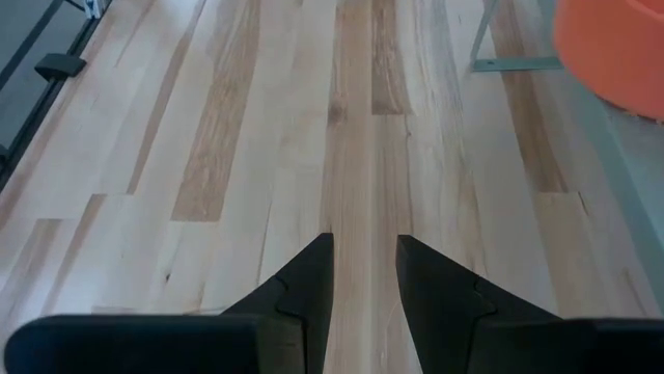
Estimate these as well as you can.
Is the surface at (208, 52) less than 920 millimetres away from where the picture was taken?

yes

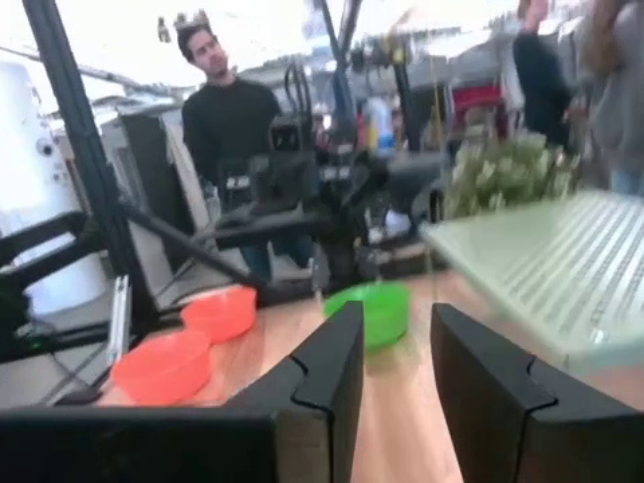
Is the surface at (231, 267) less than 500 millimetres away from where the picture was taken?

no

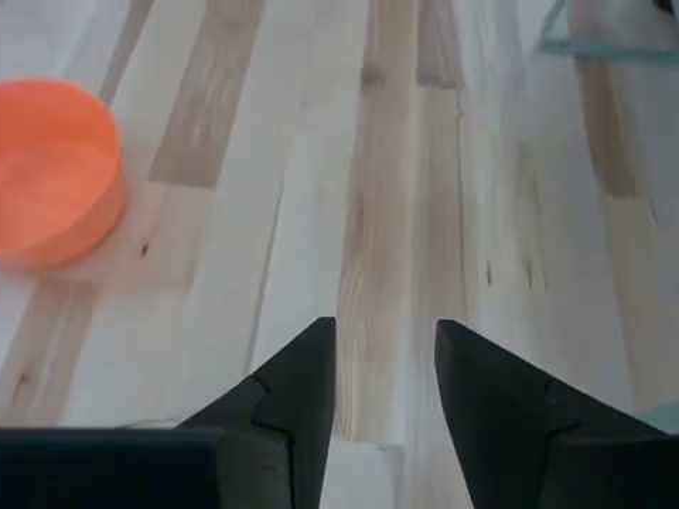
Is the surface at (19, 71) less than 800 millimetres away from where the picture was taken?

yes

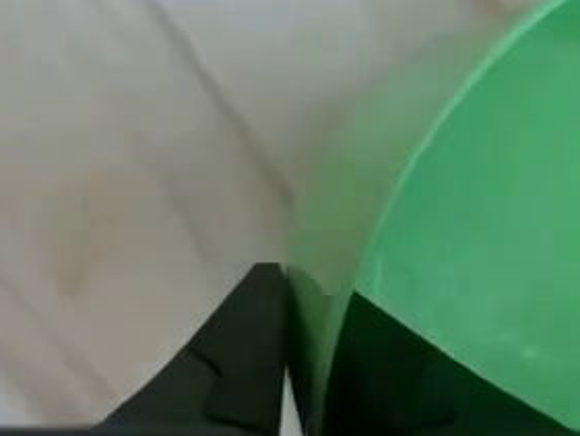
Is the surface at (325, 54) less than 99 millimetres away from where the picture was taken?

no

